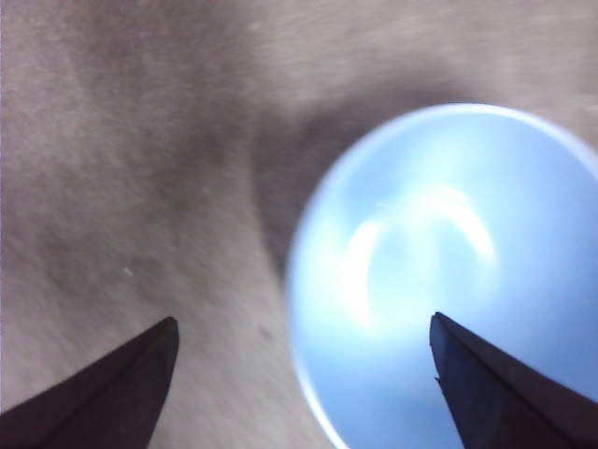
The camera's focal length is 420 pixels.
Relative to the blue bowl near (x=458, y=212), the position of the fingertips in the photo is lower.
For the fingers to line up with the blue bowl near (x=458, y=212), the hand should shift 7 cm to the right.
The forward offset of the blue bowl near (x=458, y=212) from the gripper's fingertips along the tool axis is 8 cm.
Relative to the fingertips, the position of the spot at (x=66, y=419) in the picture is lower.
